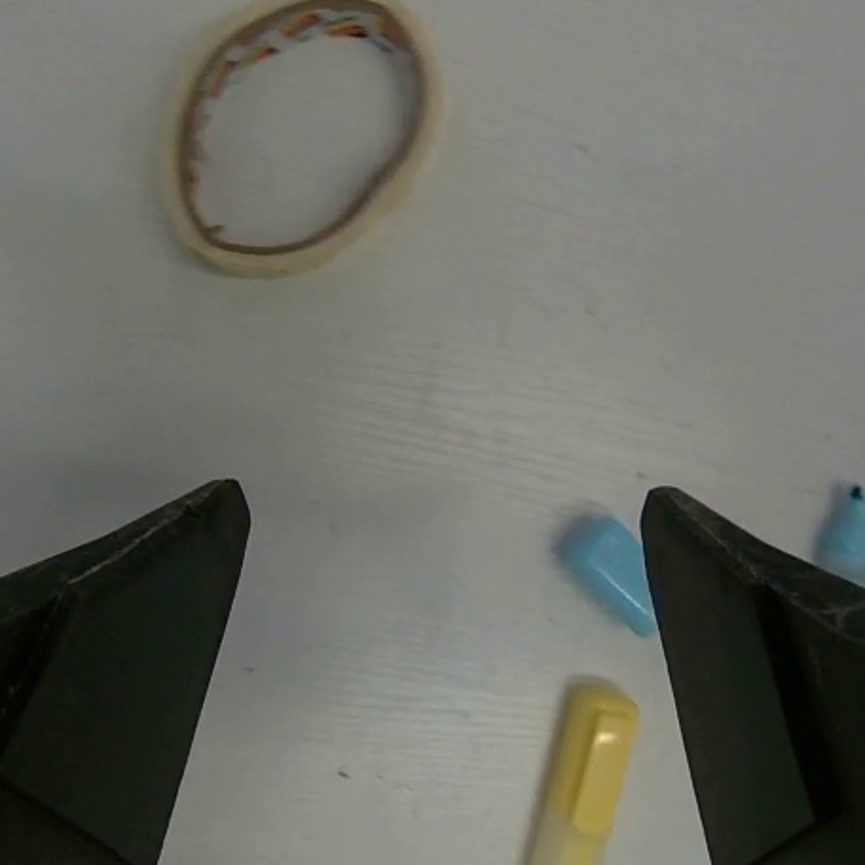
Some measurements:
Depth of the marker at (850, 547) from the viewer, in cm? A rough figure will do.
~28cm
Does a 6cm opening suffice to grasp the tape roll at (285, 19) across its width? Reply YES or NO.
NO
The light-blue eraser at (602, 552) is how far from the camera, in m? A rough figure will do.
~0.25m
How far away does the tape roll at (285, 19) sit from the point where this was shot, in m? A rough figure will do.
~0.24m
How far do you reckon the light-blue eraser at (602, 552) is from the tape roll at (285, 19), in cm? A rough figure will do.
~20cm
